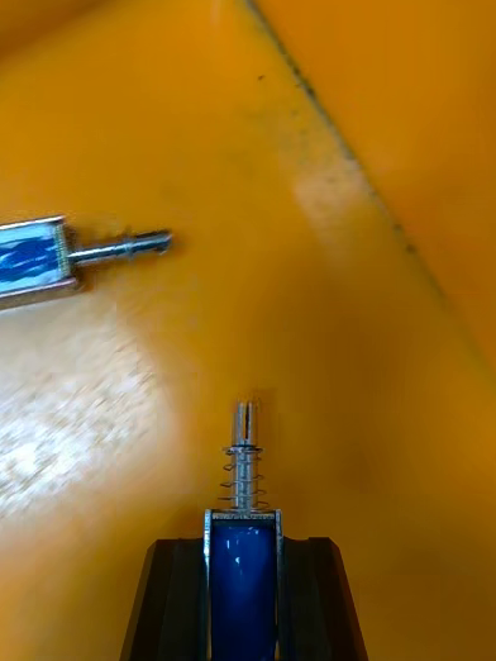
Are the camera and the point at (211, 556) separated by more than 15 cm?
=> No
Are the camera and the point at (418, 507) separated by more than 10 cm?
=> Yes
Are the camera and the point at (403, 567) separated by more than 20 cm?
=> No
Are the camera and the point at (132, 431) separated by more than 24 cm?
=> No
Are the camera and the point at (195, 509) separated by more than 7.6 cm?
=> Yes
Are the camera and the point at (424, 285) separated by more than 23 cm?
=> No
